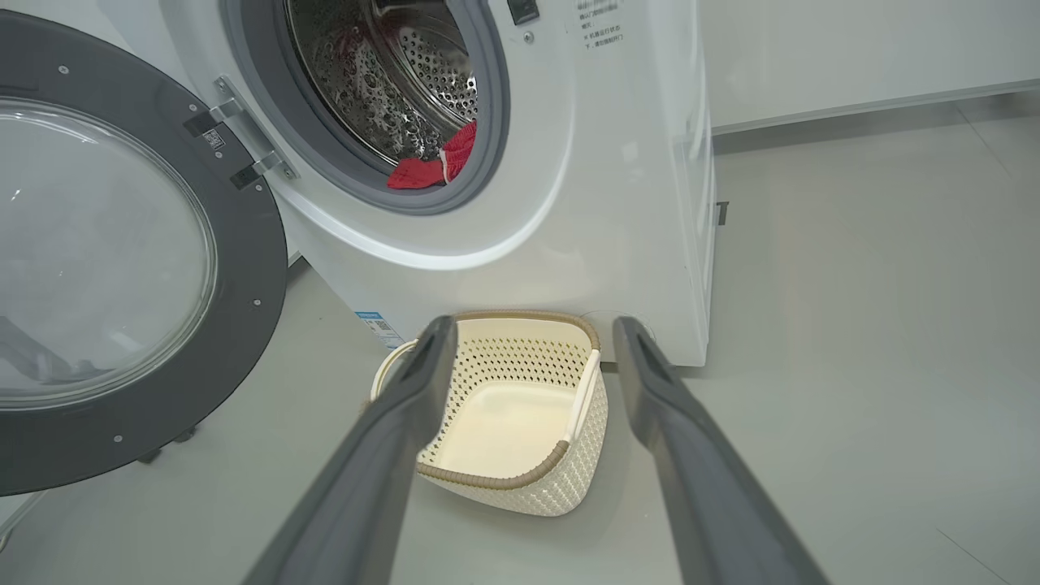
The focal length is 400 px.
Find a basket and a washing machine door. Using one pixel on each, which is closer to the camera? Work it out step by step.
Basket: pixel (504, 480), depth ≈ 39.7 cm
Washing machine door: pixel (243, 267), depth ≈ 49.4 cm
Depths: 39.7 < 49.4
Closer to the camera: basket
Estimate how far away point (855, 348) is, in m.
0.496
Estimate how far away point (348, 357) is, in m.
0.912
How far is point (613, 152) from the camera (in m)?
0.356
